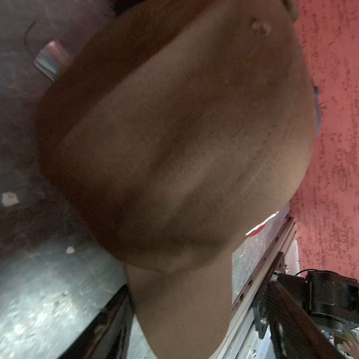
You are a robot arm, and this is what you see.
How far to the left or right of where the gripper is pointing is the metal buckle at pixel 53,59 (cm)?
9.3 centimeters left
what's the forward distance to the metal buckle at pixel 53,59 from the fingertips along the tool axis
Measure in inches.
roughly 3.3 inches
